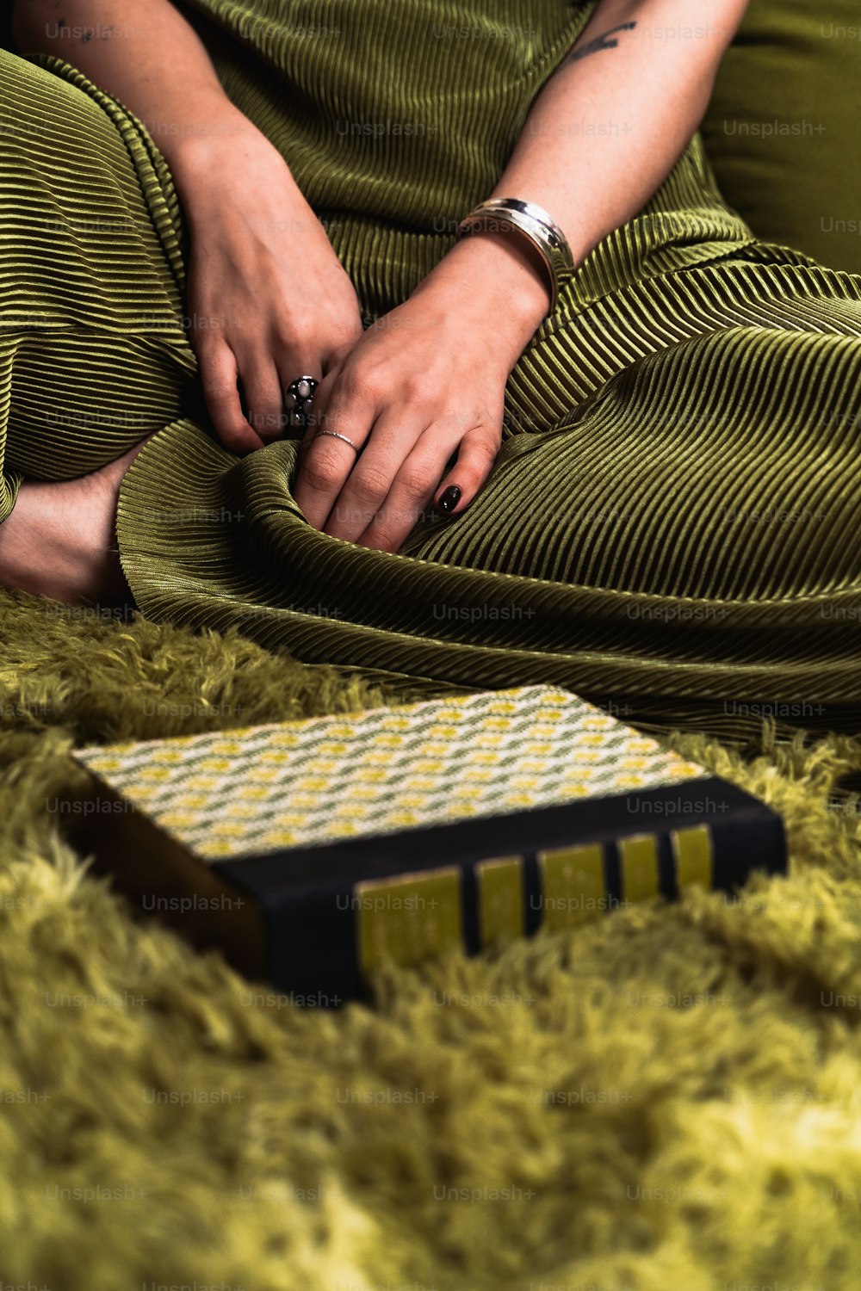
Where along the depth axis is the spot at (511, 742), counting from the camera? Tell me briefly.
The spot at (511, 742) sits 69.6 cm from the camera.

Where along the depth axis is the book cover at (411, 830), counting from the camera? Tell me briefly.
The book cover at (411, 830) sits 63.6 cm from the camera.

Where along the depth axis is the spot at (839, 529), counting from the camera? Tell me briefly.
The spot at (839, 529) sits 79.6 cm from the camera.

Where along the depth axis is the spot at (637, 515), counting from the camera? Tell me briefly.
The spot at (637, 515) sits 82.6 cm from the camera.

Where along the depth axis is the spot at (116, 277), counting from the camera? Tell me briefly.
The spot at (116, 277) sits 94.6 cm from the camera.

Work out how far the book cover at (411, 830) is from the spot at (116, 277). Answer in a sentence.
The actual distance between the book cover at (411, 830) and the spot at (116, 277) is close to 41.9 cm.

